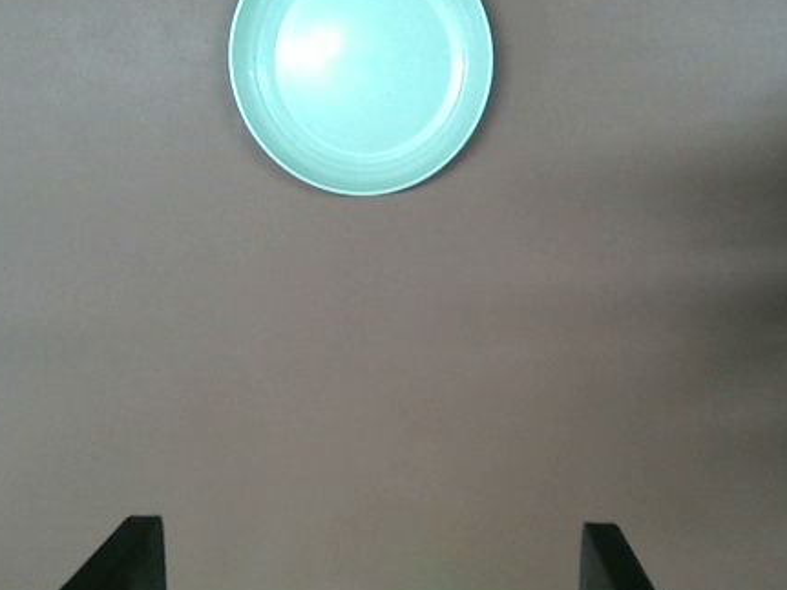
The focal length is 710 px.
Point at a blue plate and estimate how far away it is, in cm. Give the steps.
Position in the image: (362, 44)
Edge pixels: (229, 57), (492, 57)
Span in pixels = 492 − 229 = 263 px
Real span ≈ 19.9 cm
Depth = focal length × real span / span in pixels = 710 × 19.9 / 263 = 53.7 cm
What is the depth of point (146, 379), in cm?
63.3
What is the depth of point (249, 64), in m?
0.54
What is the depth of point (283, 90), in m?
0.56
